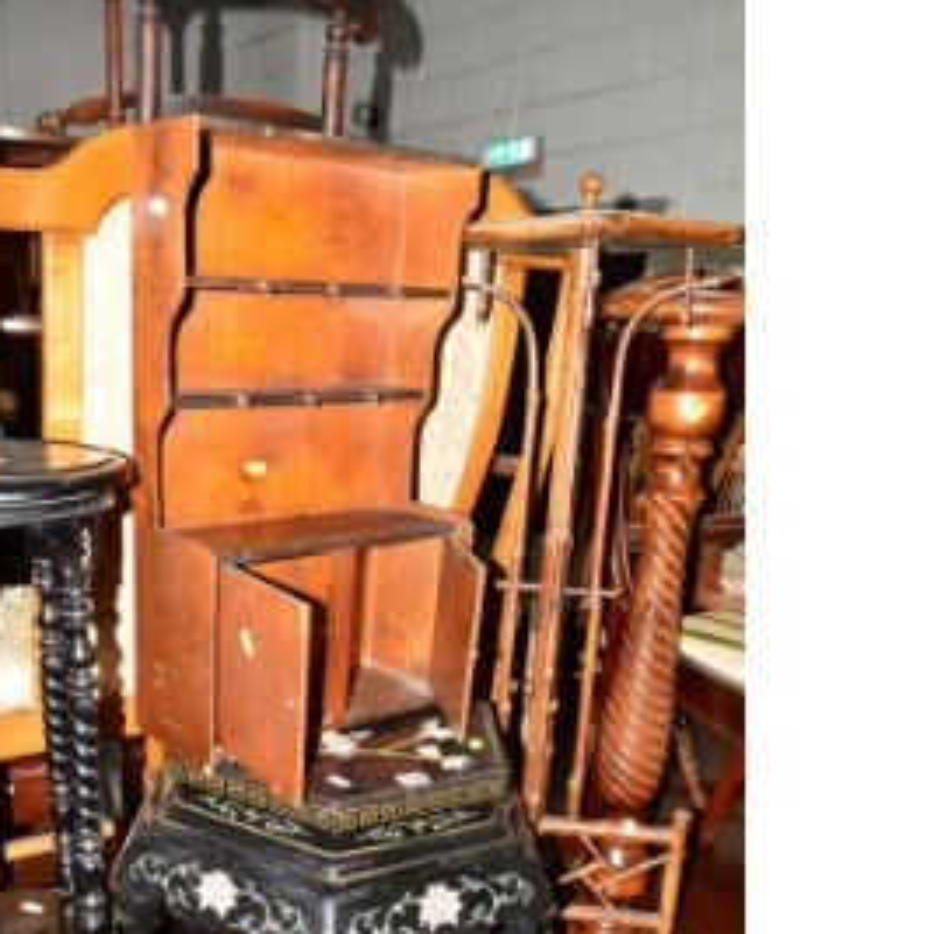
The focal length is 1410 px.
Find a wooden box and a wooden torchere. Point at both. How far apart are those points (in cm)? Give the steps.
Wooden box: pixel (295, 442), depth ≈ 193.8 cm
Wooden torchere: pixel (645, 666), depth ≈ 192.2 cm
Gap across the image ≈ 56.9 cm
Depth gap = 193.8 - 192.2 = 1.6 cm
Distance = √(gap across the image² + depth gap²) = √(56.9² + 1.6²) = 56.9 cm
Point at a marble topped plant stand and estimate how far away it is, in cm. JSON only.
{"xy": [75, 771], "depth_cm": 167.3}
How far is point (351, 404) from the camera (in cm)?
197.6
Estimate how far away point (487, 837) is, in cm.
163.4
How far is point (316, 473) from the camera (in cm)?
197.6
